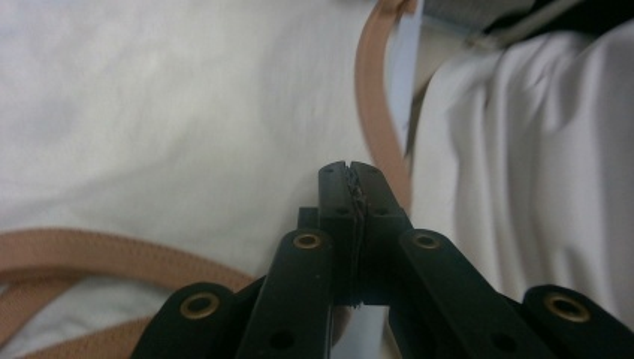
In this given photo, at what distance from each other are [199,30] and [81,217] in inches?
3.93

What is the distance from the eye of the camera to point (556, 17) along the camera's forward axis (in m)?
0.26

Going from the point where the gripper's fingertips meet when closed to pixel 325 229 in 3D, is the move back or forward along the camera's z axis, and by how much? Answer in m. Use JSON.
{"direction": "back", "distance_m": 0.034}

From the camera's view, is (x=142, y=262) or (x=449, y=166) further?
(x=449, y=166)

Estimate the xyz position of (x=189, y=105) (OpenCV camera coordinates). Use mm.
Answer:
(-54, -31, 135)

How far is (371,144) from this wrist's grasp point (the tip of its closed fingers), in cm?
3.6

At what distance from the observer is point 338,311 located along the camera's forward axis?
0.09m

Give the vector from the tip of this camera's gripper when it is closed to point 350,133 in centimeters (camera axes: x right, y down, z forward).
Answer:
(0.5, -2.7, 2.6)

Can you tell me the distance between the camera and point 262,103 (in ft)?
0.46

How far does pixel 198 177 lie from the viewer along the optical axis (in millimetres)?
121

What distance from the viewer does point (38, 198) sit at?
11.0 cm

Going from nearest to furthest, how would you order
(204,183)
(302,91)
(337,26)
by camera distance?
(204,183) → (302,91) → (337,26)

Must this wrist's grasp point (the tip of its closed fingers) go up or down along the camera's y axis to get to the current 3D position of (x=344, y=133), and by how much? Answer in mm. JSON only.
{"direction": "up", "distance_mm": 27}

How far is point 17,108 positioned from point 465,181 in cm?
20.6

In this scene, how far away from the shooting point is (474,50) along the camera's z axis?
287mm

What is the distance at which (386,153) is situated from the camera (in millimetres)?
132

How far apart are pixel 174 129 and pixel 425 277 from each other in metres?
0.11

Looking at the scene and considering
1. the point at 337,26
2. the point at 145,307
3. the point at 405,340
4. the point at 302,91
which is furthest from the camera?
the point at 337,26

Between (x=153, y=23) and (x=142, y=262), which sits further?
(x=153, y=23)

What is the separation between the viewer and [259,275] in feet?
0.35

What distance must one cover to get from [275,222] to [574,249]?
12.5 cm

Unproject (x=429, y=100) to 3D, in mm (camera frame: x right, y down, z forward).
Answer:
(77, -54, 221)

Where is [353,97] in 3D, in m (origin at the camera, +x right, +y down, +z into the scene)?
(0.017, -0.038, 0.149)

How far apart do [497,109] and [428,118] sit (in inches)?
1.55

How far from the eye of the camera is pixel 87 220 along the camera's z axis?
108mm

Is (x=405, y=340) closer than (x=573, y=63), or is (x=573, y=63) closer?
(x=405, y=340)

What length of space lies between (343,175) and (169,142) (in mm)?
72
